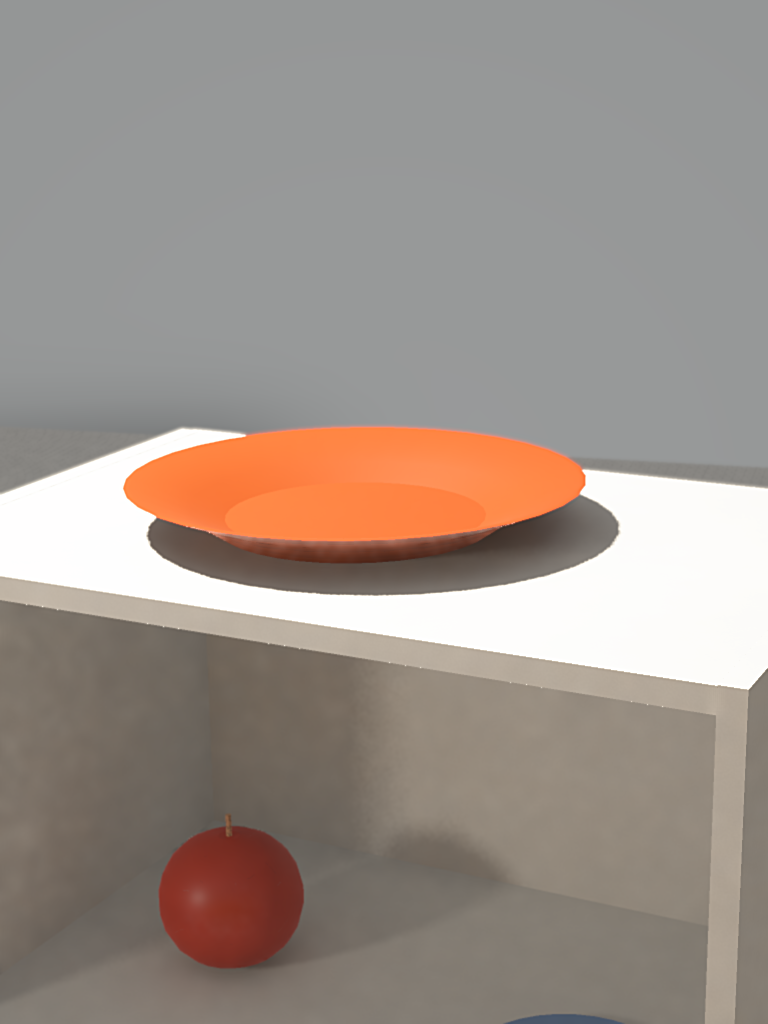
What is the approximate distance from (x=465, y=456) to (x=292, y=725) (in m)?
0.209

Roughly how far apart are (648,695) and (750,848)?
61 millimetres

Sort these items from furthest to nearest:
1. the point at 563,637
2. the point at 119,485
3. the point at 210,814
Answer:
the point at 210,814 > the point at 119,485 > the point at 563,637

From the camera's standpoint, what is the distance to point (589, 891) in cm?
88.3

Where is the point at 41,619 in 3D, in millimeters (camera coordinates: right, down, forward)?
(-156, 49, 822)

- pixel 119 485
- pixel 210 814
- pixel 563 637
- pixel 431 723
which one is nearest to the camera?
pixel 563 637

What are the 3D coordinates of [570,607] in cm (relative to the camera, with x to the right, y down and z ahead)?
(6.6, 3.4, 64.0)

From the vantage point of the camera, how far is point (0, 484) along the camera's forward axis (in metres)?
5.127

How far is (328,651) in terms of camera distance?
0.627 m

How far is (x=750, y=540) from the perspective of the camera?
0.719 metres

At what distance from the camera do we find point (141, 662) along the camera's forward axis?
89.9 centimetres

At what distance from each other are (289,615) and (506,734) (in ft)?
0.897

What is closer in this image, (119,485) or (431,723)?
(119,485)

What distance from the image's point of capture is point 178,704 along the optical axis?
0.934 meters

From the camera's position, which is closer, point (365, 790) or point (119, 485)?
point (119, 485)

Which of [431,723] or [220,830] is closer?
[220,830]

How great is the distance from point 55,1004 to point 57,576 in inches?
8.82

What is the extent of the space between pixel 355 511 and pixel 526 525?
0.071 m

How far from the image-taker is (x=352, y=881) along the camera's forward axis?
2.976 ft

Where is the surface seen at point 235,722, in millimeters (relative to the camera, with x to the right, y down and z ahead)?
(-79, 111, 957)

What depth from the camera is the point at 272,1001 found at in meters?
0.797

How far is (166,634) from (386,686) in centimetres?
11.5

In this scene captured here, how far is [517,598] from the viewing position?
2.136ft
